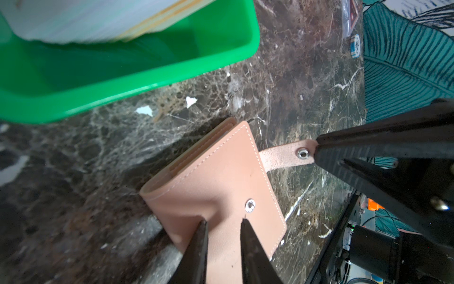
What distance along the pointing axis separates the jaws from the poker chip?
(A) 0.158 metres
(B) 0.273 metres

(B) 0.273 metres

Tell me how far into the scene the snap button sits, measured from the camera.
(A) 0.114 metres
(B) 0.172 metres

(A) 0.114 metres

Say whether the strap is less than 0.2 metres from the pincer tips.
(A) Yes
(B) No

(A) Yes

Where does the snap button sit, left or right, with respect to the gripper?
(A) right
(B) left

(A) right

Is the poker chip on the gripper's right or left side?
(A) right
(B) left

(A) right

